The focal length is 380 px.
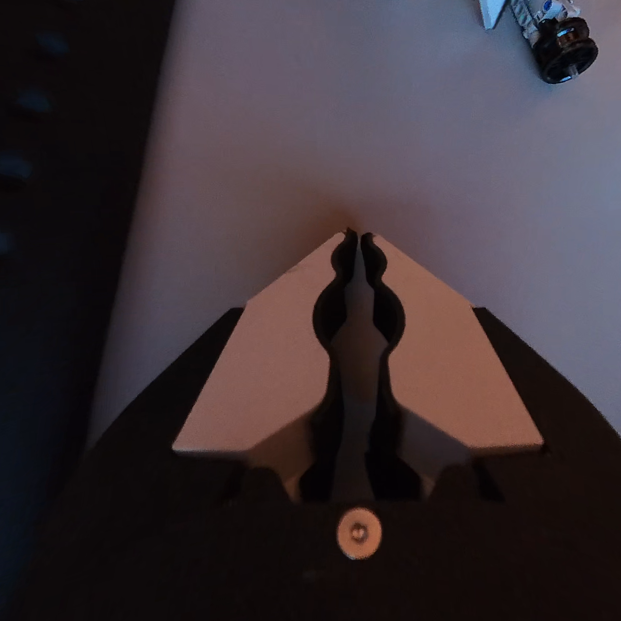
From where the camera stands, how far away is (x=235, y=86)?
0.511 ft

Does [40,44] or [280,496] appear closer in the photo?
[280,496]

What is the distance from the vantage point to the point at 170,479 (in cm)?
6.8

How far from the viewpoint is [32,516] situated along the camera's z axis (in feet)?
0.347

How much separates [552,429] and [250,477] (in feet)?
0.169

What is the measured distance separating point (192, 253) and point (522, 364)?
11.1cm

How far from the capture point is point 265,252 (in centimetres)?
14.6

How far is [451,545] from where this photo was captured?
0.167ft

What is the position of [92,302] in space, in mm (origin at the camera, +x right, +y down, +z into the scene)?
(-60, -3, 120)

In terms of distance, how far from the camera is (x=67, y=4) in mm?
124

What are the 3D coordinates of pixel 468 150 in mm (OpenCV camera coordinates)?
(83, -83, 182)

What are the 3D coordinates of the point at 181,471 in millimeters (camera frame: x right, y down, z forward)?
(-20, 25, 68)

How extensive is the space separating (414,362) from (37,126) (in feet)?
0.402

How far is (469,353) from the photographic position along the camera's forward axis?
3.13 inches

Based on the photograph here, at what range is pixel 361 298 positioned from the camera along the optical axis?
0.500ft

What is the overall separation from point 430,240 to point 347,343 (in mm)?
62

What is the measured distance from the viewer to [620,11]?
250 millimetres
